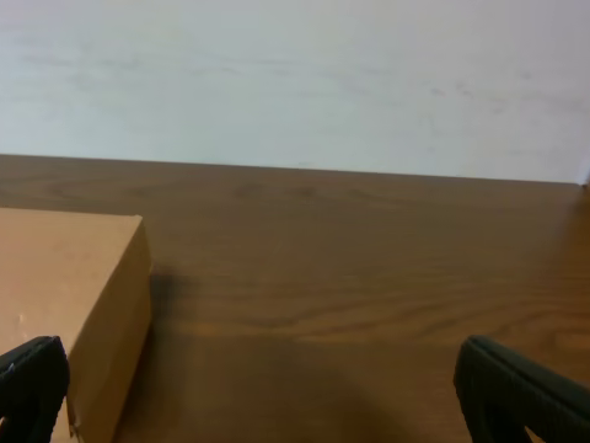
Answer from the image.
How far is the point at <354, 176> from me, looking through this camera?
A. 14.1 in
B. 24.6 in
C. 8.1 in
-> B
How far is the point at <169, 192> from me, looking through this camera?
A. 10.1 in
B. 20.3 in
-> B
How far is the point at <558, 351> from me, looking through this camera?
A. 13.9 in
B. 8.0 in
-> A
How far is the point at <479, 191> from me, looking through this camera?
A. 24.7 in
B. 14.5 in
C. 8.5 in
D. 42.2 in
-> A
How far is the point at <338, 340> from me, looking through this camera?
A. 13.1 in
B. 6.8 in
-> A
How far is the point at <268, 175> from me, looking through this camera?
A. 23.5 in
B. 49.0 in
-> A
